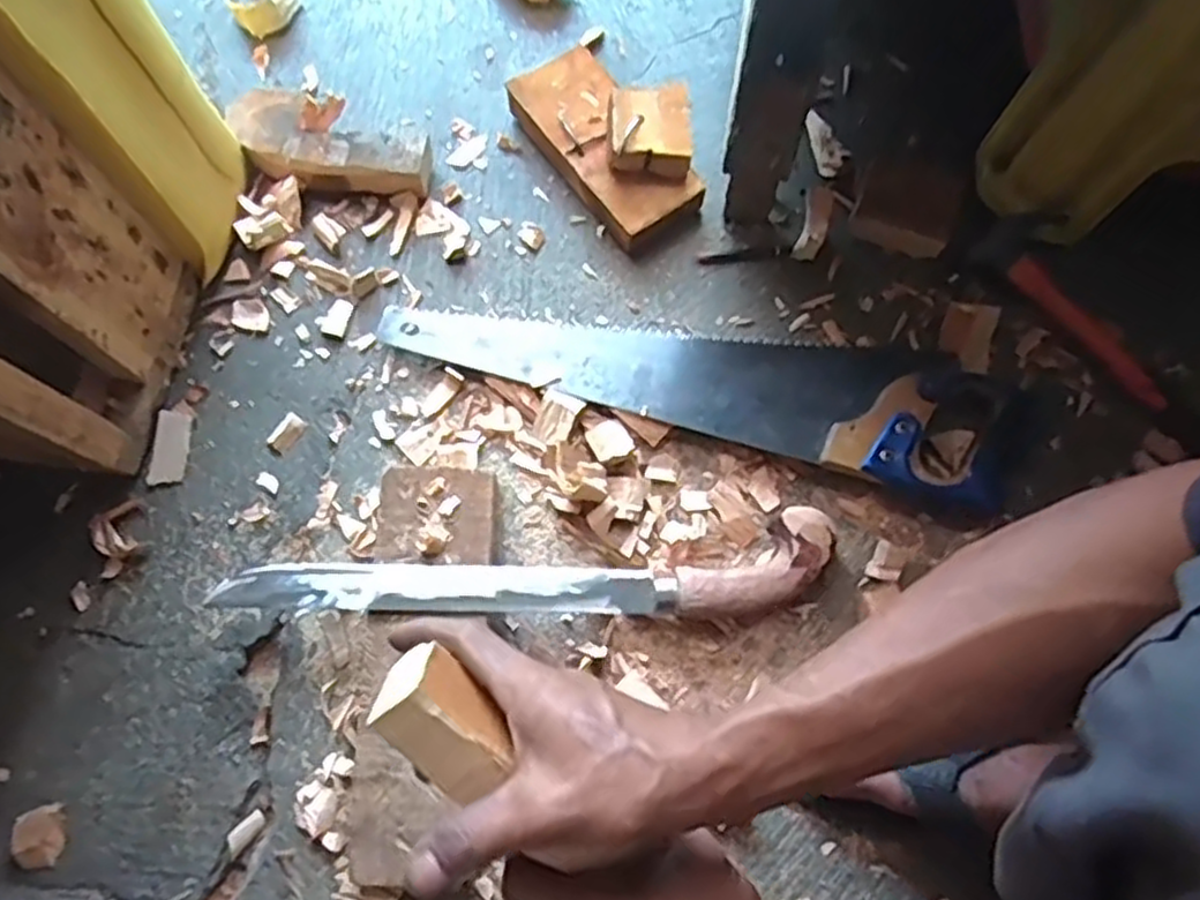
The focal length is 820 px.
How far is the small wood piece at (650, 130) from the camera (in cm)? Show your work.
Endpoints: (672, 82), (672, 179)
Real span ≈ 7.9 cm
Span in pixels = 179 - 82 = 97 px
Distance from the camera = focal length · real span / span in pixels = 820 · 7.9 / 97 = 66.8 cm
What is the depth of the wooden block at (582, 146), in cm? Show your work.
Endpoints: (538, 66), (671, 225)
Real span ≈ 17.5 cm
Span in pixels = √((671 - 538)² + (225 - 66)²) = 207 px
Distance from the camera = focal length · real span / span in pixels = 820 · 17.5 / 207 = 69.3 cm
